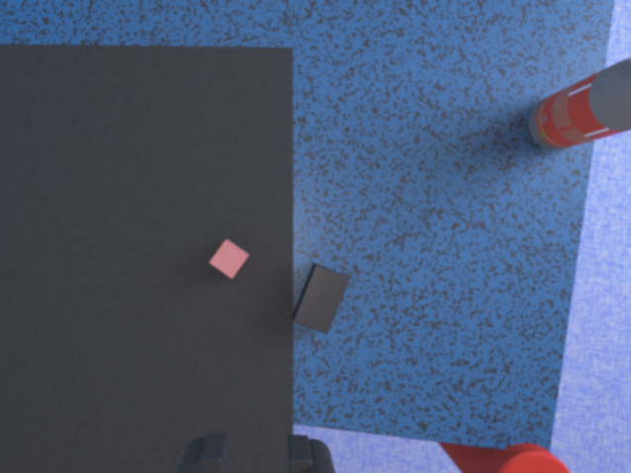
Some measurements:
The box at [320, 298] and the block at [229, 258] are 0.100 m apart.
The box at [320, 298] is at a depth of 0.455 m.
From the lens, the bottle at [613, 101] is about 0.394 m away.
The depth of the block at [229, 258] is 0.447 m.
The camera sees the surface at [206, 222] at a depth of 0.471 m.
The z-distance from the camera to the surface at [463, 206] is 0.501 m.
